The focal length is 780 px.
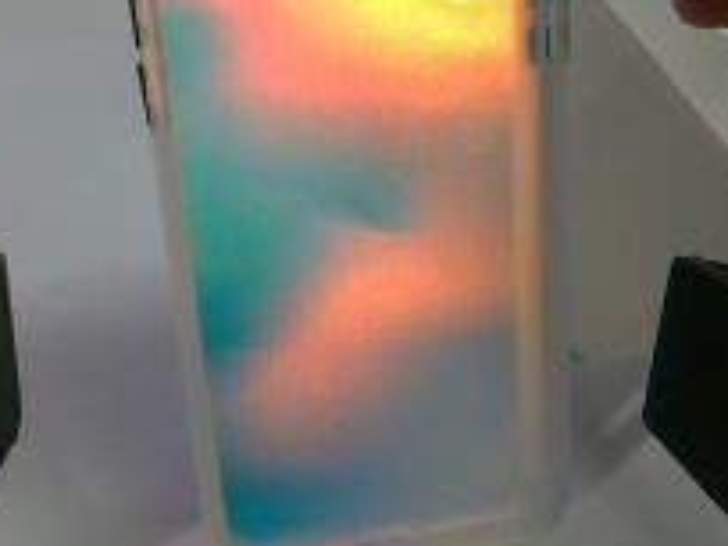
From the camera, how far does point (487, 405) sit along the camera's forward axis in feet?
0.508

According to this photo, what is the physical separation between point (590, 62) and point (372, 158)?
16.3 cm

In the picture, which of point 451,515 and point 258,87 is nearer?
point 258,87

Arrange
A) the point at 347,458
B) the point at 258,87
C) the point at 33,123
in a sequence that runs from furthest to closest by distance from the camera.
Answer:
the point at 33,123 > the point at 347,458 > the point at 258,87

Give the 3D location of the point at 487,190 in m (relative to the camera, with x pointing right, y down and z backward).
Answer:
(0.021, -0.015, -0.145)

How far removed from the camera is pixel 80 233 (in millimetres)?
210

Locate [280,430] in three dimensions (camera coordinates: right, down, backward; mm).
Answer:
(-16, 29, -143)

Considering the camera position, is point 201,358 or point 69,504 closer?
point 201,358

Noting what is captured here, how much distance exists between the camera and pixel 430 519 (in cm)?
15.6

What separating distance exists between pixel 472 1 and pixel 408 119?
0.022m

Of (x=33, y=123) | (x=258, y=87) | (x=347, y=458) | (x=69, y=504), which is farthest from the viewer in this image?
(x=33, y=123)

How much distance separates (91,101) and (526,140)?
0.499 feet

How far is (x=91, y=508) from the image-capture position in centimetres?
17.1

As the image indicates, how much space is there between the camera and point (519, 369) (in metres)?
0.155

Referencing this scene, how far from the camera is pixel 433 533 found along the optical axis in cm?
15.8

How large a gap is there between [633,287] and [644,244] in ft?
0.056

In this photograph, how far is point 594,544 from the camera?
27.0cm

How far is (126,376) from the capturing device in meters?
0.195

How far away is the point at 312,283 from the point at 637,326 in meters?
0.193

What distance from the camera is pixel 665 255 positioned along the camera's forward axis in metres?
0.280

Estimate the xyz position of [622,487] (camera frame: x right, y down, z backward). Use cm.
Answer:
(9.2, 7.8, -29.6)

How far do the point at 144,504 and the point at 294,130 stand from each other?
0.334 ft

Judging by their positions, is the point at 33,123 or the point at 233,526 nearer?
the point at 233,526
